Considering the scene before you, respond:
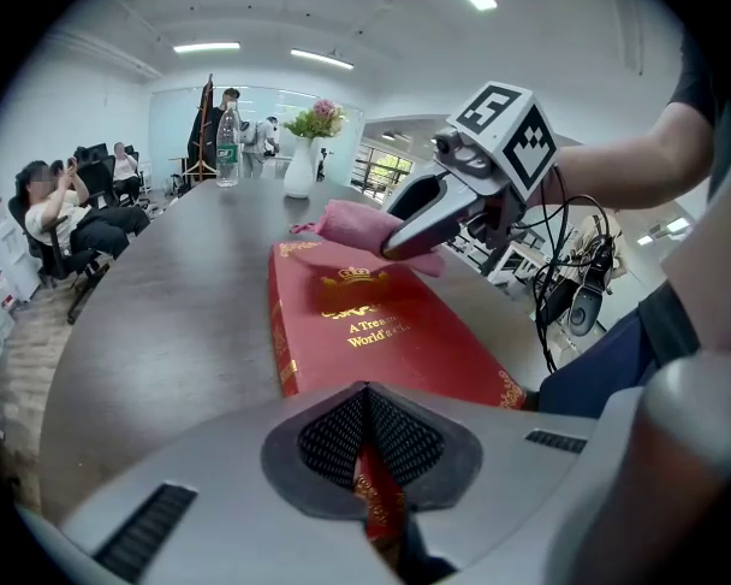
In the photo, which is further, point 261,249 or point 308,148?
point 308,148

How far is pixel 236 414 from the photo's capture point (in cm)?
6.6

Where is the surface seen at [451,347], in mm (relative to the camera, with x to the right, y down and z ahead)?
(78, 50, 152)

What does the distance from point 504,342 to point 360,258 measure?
0.271 metres

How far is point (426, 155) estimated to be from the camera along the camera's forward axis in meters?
4.211

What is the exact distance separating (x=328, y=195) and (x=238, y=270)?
60.8 cm

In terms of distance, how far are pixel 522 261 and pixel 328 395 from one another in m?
3.825

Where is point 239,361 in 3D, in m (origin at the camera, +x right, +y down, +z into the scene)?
(-0.112, 0.062, 0.138)

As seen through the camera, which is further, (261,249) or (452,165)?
(261,249)

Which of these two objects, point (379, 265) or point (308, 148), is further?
point (308, 148)

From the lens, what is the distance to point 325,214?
0.147 metres

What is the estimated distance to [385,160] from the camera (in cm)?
462.8

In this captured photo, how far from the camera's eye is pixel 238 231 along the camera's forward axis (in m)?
0.311

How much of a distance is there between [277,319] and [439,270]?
0.591 feet

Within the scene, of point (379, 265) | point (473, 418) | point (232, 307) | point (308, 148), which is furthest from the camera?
point (308, 148)

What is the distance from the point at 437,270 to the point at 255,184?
837 mm

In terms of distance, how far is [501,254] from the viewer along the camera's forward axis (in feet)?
6.704

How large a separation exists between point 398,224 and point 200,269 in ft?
0.901

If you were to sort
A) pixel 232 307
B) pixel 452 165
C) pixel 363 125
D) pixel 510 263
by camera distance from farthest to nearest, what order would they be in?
pixel 363 125 > pixel 510 263 > pixel 232 307 > pixel 452 165

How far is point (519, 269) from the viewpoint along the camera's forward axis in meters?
2.698

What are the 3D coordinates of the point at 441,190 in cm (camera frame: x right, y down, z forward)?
(7.1, -9.5, 14.9)

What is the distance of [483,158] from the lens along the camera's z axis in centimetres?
11.3

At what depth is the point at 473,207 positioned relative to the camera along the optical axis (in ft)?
0.452
